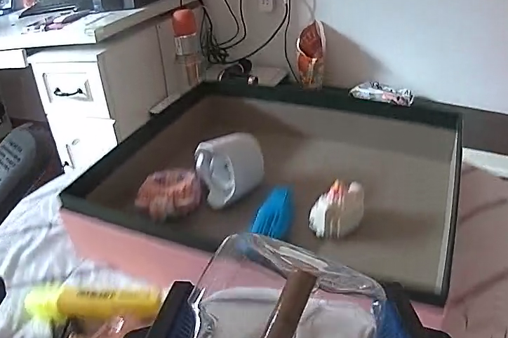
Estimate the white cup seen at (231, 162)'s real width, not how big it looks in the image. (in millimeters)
Best guess: 56 millimeters.
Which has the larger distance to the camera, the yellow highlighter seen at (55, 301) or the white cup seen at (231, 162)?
Probably the white cup.
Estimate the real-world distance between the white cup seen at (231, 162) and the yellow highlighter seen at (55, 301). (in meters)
Roughly 0.176 meters.
